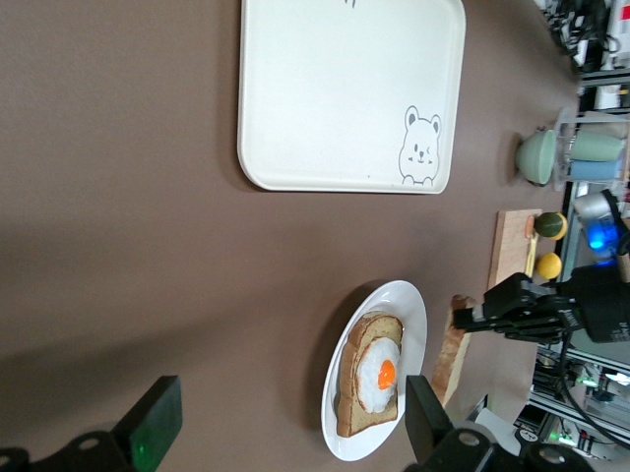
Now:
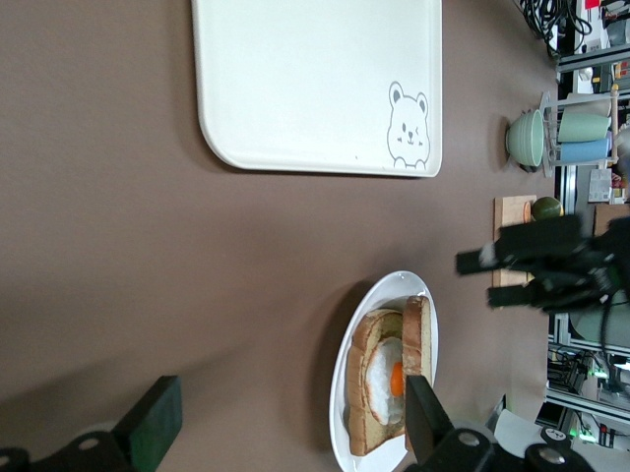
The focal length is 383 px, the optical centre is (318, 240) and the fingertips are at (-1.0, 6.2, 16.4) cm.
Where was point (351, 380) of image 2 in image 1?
[344, 372]
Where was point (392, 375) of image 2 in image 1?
[380, 371]
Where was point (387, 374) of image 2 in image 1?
[376, 369]
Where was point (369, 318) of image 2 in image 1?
[365, 319]
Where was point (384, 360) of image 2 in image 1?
[374, 357]
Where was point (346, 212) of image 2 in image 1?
[355, 226]
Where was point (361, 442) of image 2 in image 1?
[347, 426]
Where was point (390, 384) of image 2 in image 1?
[377, 379]
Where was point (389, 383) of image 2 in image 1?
[377, 378]
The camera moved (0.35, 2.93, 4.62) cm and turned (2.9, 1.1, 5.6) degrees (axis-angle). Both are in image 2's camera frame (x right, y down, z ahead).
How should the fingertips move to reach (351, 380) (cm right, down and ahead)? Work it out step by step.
Match in image 1: (344, 372)
Lens distortion: small
Corrected for the turn = (344, 372) rotated by (-2.9, -1.1, -5.6) degrees = (351, 391)
Shift in y = 391 - 380 = 11 px
Pixels from centre = 391 - 240 = 151 px
Depth = (focal length * move down - pixels from centre * move ahead) / shift = (383 * 2.93 - 151 * 4.62) / 11 = (1122.19 - 697.62) / 11 = 424.57 / 11 = 38.6 cm
Right of the camera: about 3.4 cm
Down from the camera: about 14.3 cm
Offset = (right, down, depth) - fingertips = (3.4, 14.3, 38.6) - (-1.0, 6.2, 16.4) = (4.4, 8.1, 22.2) cm
Between the fingers? no
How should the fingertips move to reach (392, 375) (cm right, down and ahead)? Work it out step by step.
Match in image 1: (380, 371)
Lens distortion: small
Corrected for the turn = (380, 371) rotated by (-2.9, -1.1, -5.6) degrees = (387, 386)
Shift in y = 386 - 375 = 11 px
Pixels from centre = 386 - 240 = 146 px
Depth = (focal length * move down - pixels from centre * move ahead) / shift = (383 * 2.93 - 146 * 4.62) / 11 = (1122.19 - 674.52) / 11 = 447.67 / 11 = 40.7 cm
Right of the camera = (x - centre x) * depth / focal length = (392 - 318) * 40.7 / 383 = 7.9 cm
Down from the camera = (y - centre y) * depth / focal length = (375 - 240) * 40.7 / 383 = 14.3 cm
Offset = (right, down, depth) - fingertips = (7.9, 14.3, 40.7) - (-1.0, 6.2, 16.4) = (8.9, 8.1, 24.3) cm
Between the fingers? no
